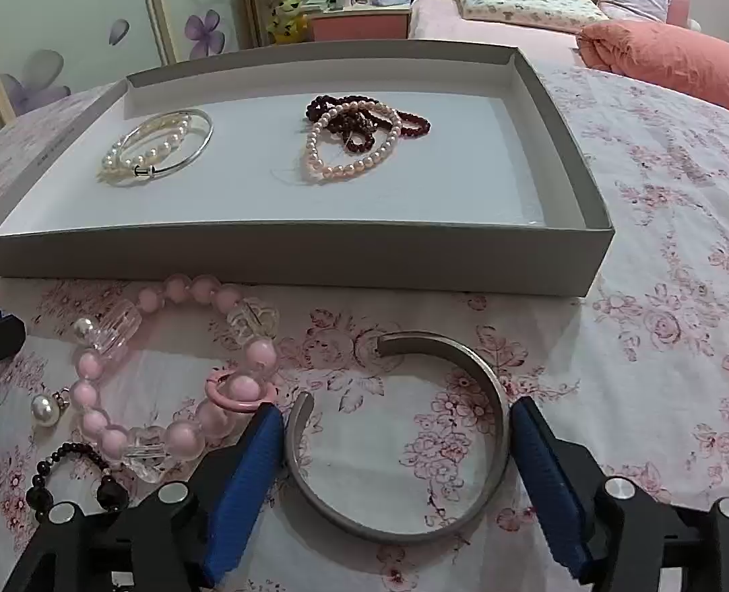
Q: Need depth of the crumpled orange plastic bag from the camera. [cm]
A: I can't tell, because I don't see any crumpled orange plastic bag.
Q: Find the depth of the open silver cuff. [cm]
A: Looks like 11.9 cm.
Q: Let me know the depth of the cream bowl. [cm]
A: I can't spot any cream bowl.
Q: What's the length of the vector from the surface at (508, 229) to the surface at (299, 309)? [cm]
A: Somewhere around 7.9 cm.
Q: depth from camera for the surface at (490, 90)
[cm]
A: About 25.8 cm.
